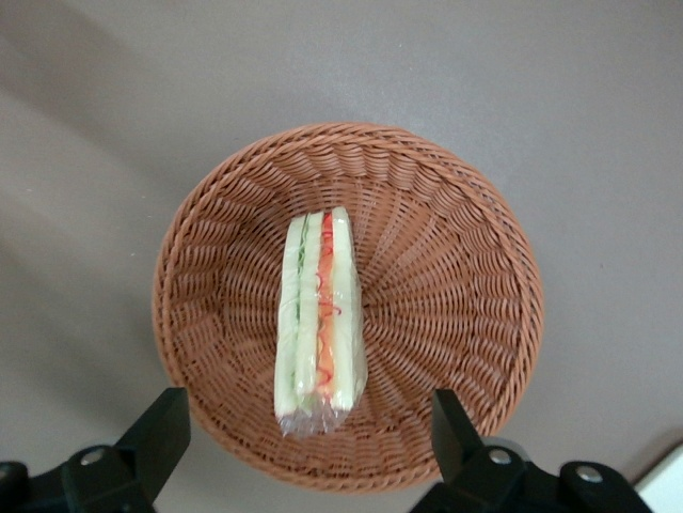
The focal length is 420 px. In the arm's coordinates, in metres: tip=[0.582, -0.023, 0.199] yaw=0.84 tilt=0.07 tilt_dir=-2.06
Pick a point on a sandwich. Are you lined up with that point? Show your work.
Sandwich: at (318, 326)
Where the gripper would land: (335, 312)
Error right in the image ≈ -0.010 m
Error up in the image ≈ -0.008 m
Image right, in the arm's axes = (cos(yaw), sin(yaw)) = (cos(0.84), sin(0.84)) = (0.667, 0.745)
Image up, in the arm's axes = (-sin(yaw), cos(yaw)) = (-0.745, 0.667)
Move = error right · image right + error up · image up = -0.010 · (0.667, 0.745) + (-0.008) · (-0.745, 0.667) = (-0.001, -0.013) m
Target = tip + move = (0.582, -0.023) + (-0.001, -0.013) = (0.581, -0.036) m
Length of the move = √((-0.001)² + (-0.013)²) = 0.013 m
Lined up (within 0.02 m)? 0.013 < 0.02, so yes
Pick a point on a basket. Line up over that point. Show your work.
Basket: at (448, 322)
Where the gripper would land: (335, 312)
Error right in the image ≈ 0.087 m
Error up in the image ≈ -0.032 m
Image right, in the arm's axes = (cos(yaw), sin(yaw)) = (cos(0.84), sin(0.84)) = (0.667, 0.745)
Image up, in the arm's axes = (-sin(yaw), cos(yaw)) = (-0.745, 0.667)
Move = error right · image right + error up · image up = 0.087 · (0.667, 0.745) + (-0.032) · (-0.745, 0.667) = (0.082, 0.043) m
Target = tip + move = (0.582, -0.023) + (0.082, 0.043) = (0.664, 0.020) m
Length of the move = √(0.082² + 0.043²) = 0.093 m
Lined up before moving (within 0.02 m)? 0.093 ≥ 0.02, so no
